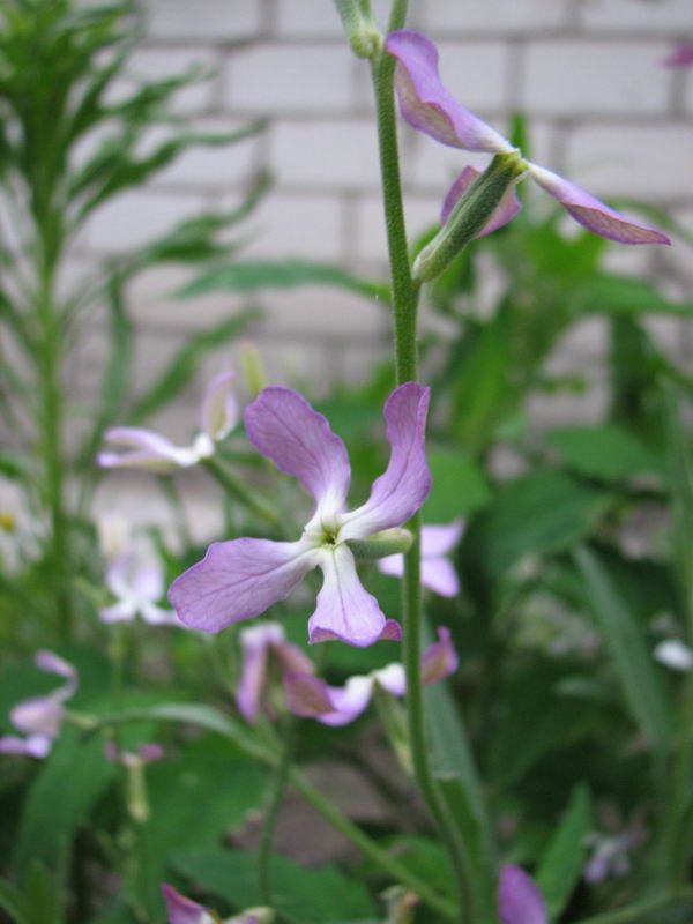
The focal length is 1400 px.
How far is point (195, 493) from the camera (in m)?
2.616
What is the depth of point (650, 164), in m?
2.380
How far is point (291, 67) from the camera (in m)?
2.435
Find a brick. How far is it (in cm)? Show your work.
Position in the image: (595, 79)
Edges: (524, 79), (668, 77)
Apparent size = √((668 − 524)² + (79 − 77)²) = 144 px
Real size ≈ 24.0 cm
Depth = focal length × real size ÷ apparent size = 1400 × 24.0 ÷ 144 = 233.3 cm
